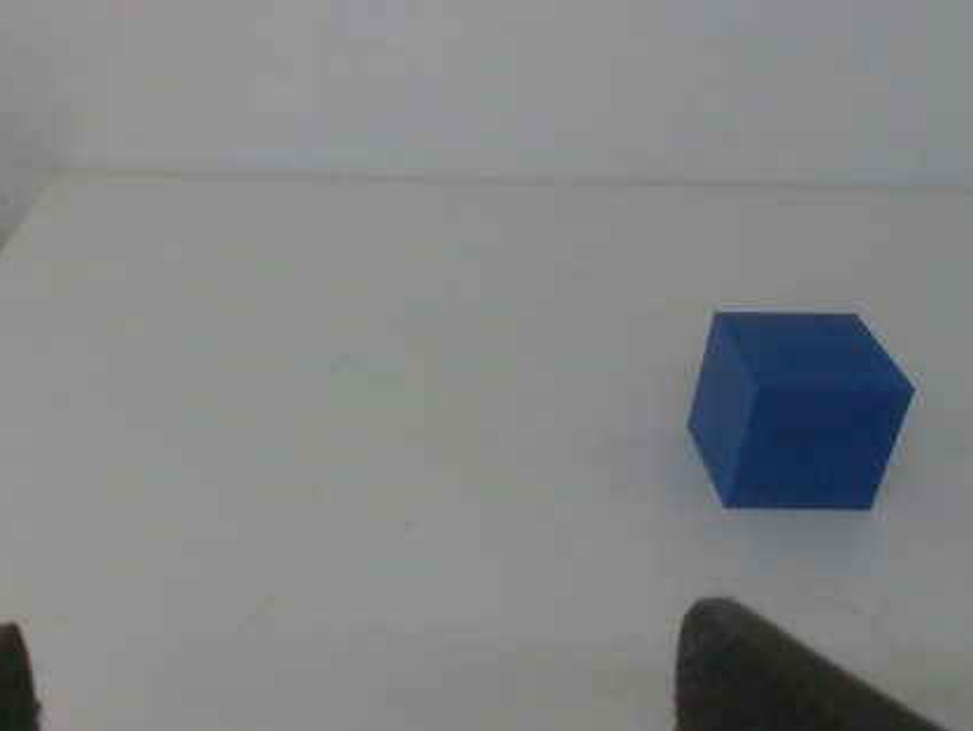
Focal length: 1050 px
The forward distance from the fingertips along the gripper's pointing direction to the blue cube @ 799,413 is 21.2 centimeters.
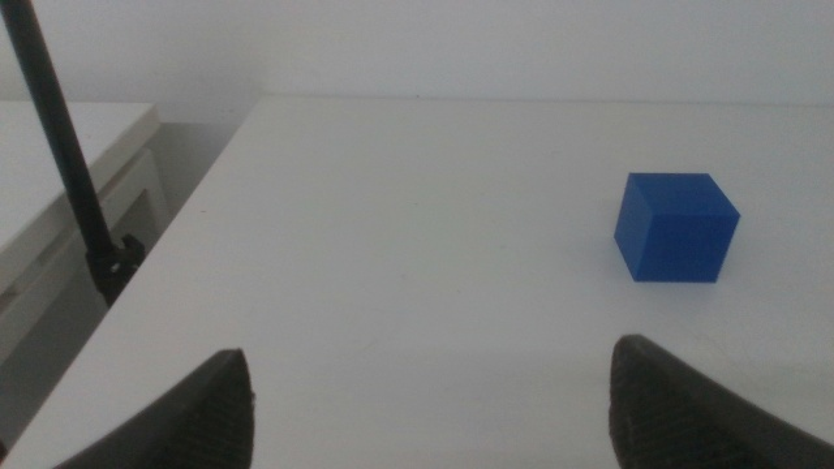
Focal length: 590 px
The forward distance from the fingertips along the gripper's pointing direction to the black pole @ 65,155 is 30.9 centimeters.
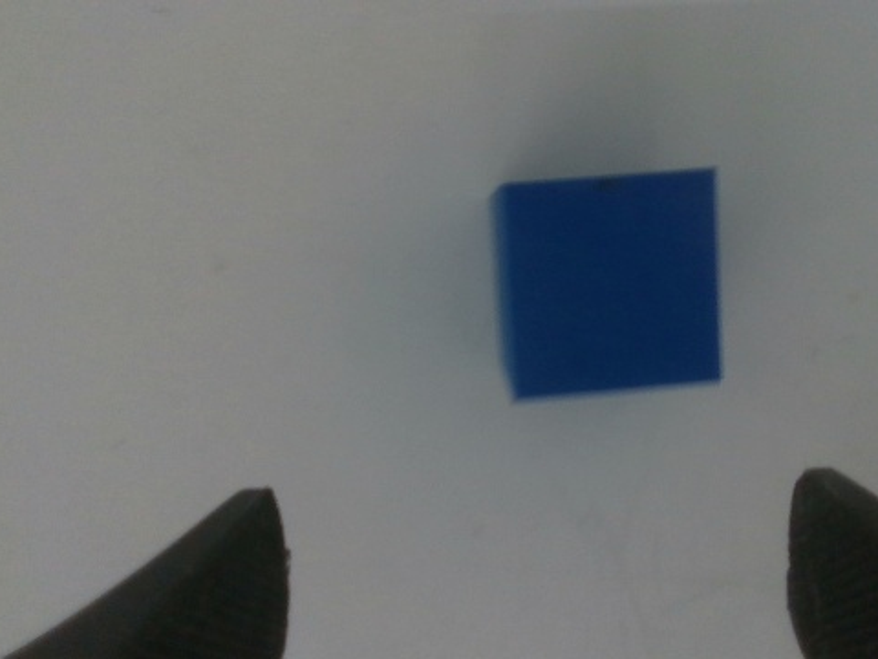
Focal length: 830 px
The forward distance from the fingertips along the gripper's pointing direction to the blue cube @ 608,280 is 8.3 centimeters.
